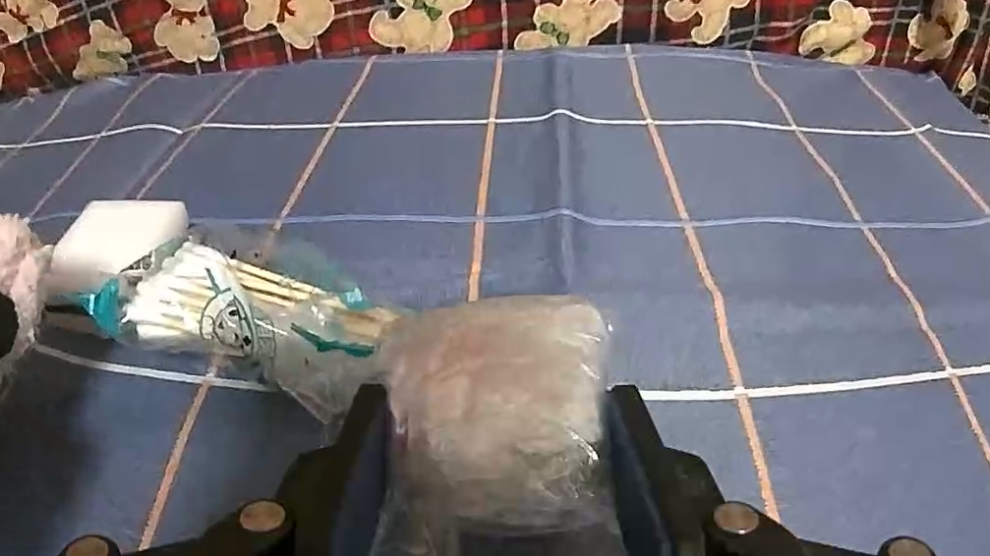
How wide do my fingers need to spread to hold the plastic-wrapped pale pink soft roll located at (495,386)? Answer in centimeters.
about 3.8 cm

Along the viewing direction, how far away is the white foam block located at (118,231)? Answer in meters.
about 0.201 m

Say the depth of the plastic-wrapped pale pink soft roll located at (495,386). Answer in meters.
about 0.113 m

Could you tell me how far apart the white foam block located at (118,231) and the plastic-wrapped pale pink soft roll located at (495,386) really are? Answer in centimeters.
about 17.3 cm

